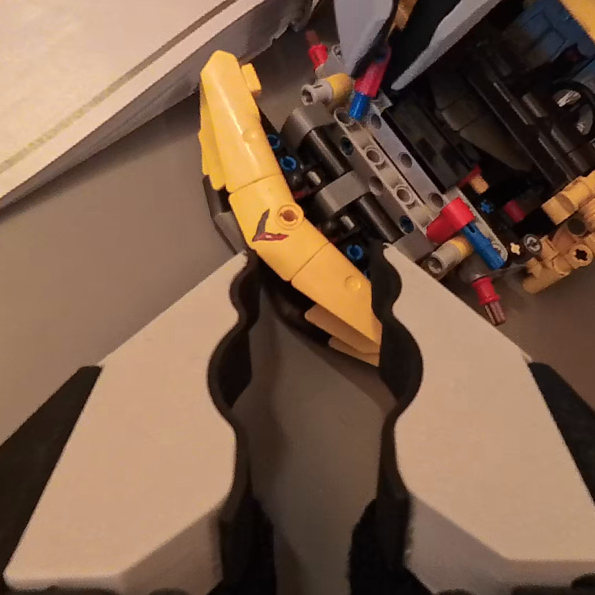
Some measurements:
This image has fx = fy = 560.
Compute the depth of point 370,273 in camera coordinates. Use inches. approximately 5.5 in
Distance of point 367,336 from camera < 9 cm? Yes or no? no
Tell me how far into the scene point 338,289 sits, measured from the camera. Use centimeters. approximately 14.3 cm
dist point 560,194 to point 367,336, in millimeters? approximately 76 mm
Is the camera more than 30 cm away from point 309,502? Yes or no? no
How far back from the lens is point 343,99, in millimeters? approximately 175 mm
